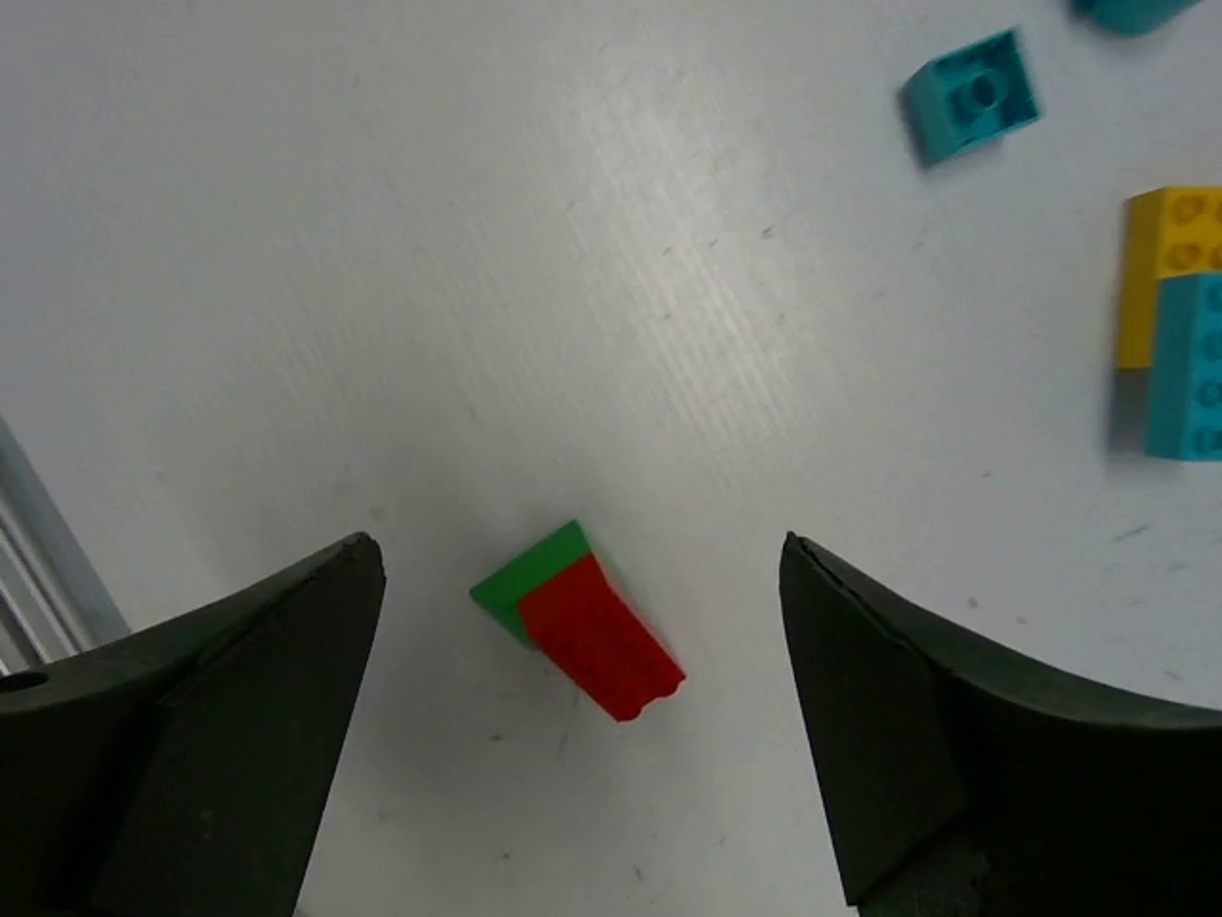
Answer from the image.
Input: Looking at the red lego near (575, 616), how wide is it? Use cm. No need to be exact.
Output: I'd put it at 3 cm.
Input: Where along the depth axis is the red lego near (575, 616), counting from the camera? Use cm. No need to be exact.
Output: It's about 25 cm away.
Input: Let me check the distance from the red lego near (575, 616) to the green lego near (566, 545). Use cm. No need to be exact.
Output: approx 3 cm
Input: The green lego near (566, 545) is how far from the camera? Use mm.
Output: Depth: 268 mm.
